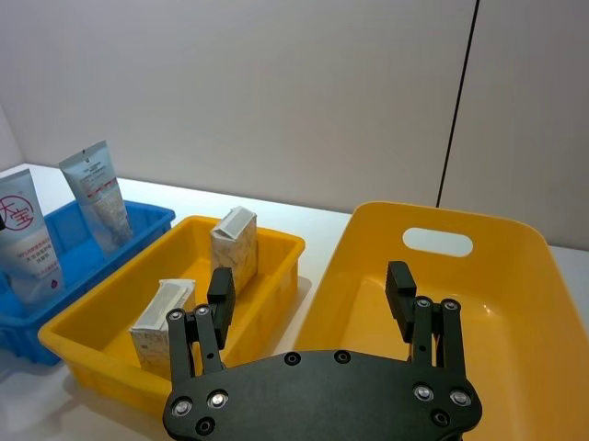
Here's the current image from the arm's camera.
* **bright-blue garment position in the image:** can't see any bright-blue garment
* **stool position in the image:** stool not visible
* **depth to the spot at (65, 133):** 796 mm
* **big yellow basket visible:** 1
